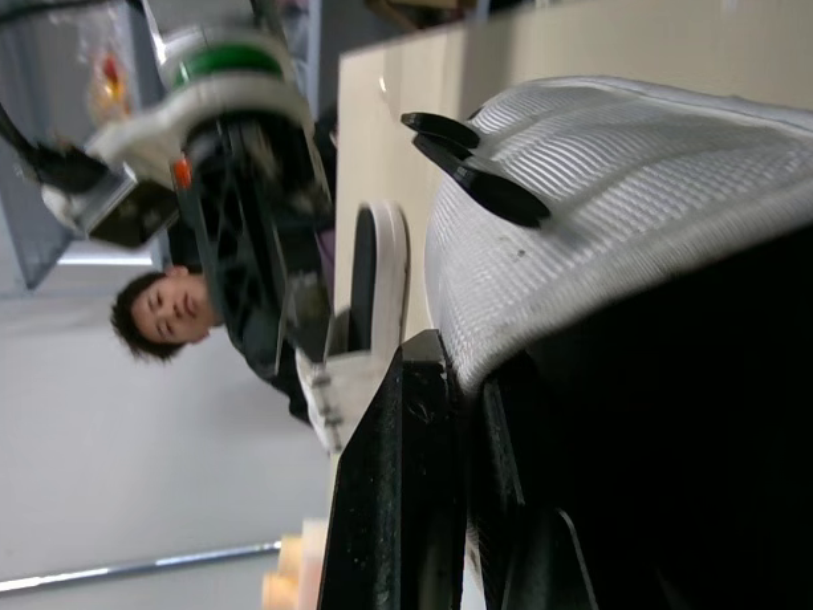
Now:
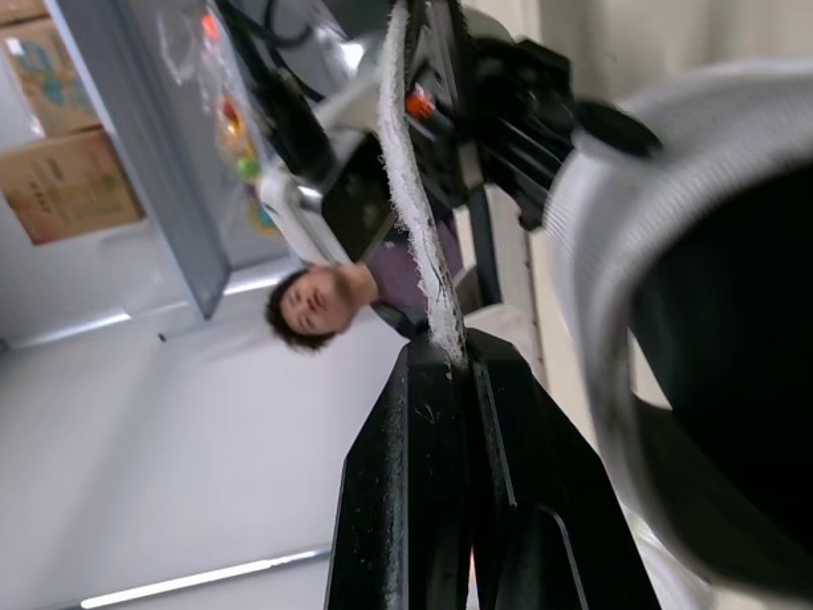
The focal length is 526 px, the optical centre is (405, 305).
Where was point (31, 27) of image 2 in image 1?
out of view
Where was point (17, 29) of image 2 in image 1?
out of view
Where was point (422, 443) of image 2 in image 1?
on the gripper
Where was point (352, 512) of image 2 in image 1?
on the gripper
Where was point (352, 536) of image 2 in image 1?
on the gripper
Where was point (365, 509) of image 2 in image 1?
on the gripper
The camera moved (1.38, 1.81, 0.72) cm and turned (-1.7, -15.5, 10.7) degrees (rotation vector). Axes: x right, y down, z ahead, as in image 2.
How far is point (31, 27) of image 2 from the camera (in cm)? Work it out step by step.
Same point in image 1: out of view, so can't triangulate
Depth by eye ≈ 101.5 cm
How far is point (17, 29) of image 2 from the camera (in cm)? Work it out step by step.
Same point in image 1: out of view, so can't triangulate
Depth by eye ≈ 101.6 cm
